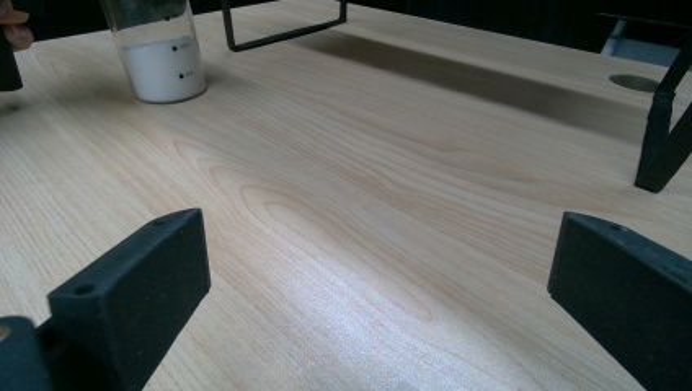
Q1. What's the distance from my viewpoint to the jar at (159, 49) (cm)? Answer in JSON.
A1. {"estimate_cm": 15.1}

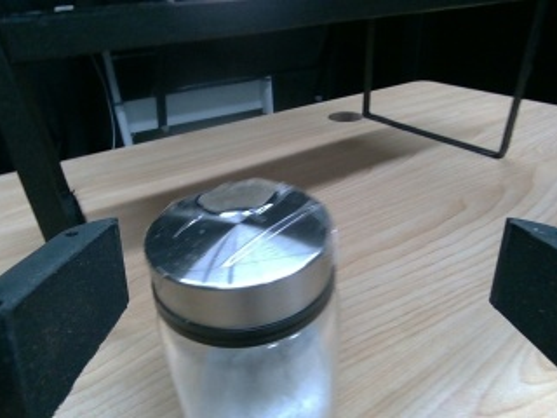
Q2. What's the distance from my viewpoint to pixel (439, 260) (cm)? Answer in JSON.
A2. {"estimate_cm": 21.9}

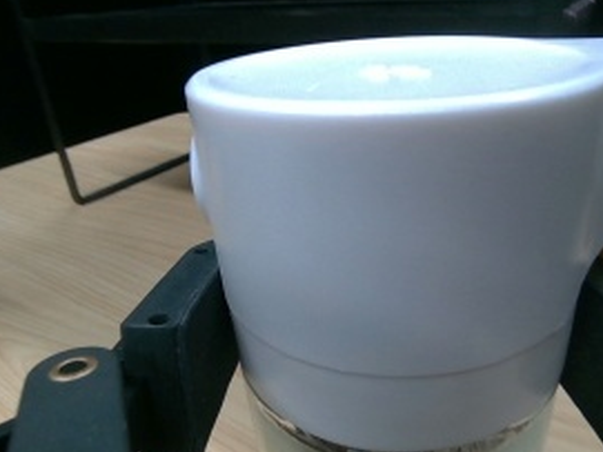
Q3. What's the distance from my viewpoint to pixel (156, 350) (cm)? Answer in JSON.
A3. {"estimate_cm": 6.9}

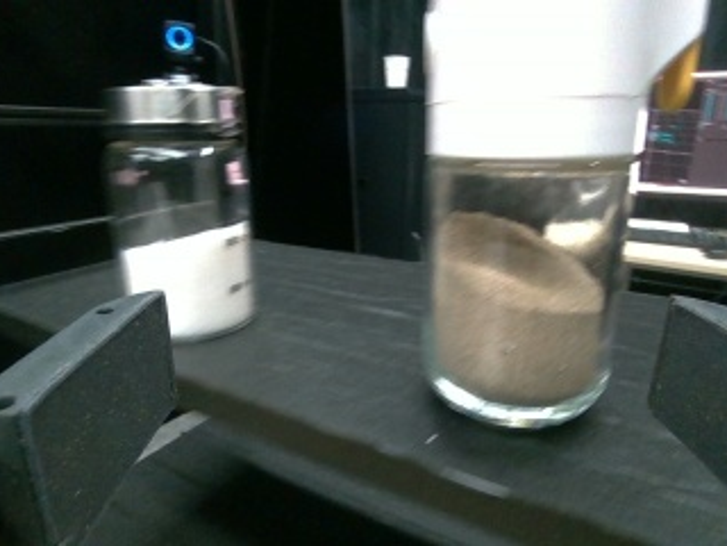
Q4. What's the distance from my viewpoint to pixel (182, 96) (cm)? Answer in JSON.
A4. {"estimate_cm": 21.8}

